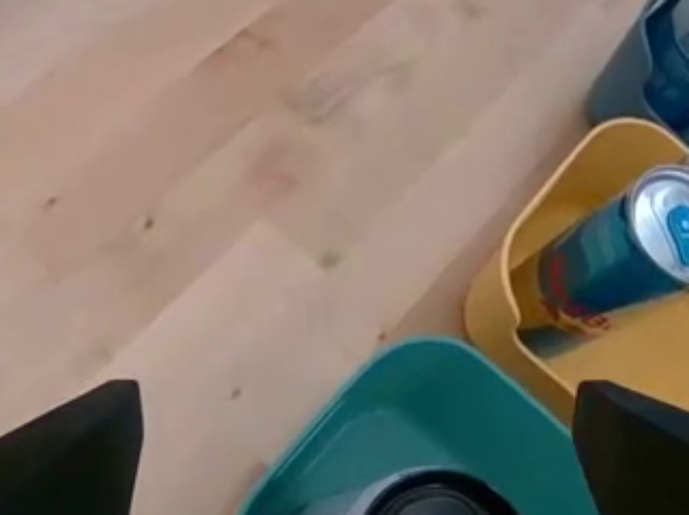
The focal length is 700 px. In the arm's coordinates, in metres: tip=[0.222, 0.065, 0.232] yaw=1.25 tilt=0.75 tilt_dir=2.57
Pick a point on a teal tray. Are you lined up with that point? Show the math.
Teal tray: pixel (432, 410)
Going straight down, the gripper lands at: (216, 511)
Offset right in the picture ≈ 0.100 m
Offset up in the picture ≈ 0.046 m
Picture right, in the arm's axes = (cos(yaw), sin(yaw)) = (cos(1.25), sin(1.25)) = (0.315, 0.949)
Picture up, in the arm's axes = (-sin(yaw), cos(yaw)) = (-0.949, 0.315)
Move = offset right × picture right + offset up × picture up = 0.100 × (0.315, 0.949) + 0.046 × (-0.949, 0.315) = (-0.012, 0.109) m
Goal = tip + move = (0.222, 0.065) + (-0.012, 0.109) = (0.210, 0.174) m
Length of the move = √((-0.012)² + 0.109²) = 0.110 m
Lined up (within 0.02 m)? 0.110 ≥ 0.02, so no
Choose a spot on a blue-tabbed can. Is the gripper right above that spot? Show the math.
Blue-tabbed can: pixel (655, 245)
Going straight down, the gripper lands at: (216, 511)
Offset right in the picture ≈ 0.147 m
Offset up in the picture ≈ 0.089 m
Picture right, in the arm's axes = (cos(yaw), sin(yaw)) = (cos(1.25), sin(1.25)) = (0.315, 0.949)
Picture up, in the arm's axes = (-sin(yaw), cos(yaw)) = (-0.949, 0.315)
Move = offset right × picture right + offset up × picture up = 0.147 × (0.315, 0.949) + 0.089 × (-0.949, 0.315) = (-0.038, 0.168) m
Goal = tip + move = (0.222, 0.065) + (-0.038, 0.168) = (0.184, 0.233) m
Length of the move = √((-0.038)² + 0.168²) = 0.172 m
Lined up (within 0.02 m)? 0.172 ≥ 0.02, so no
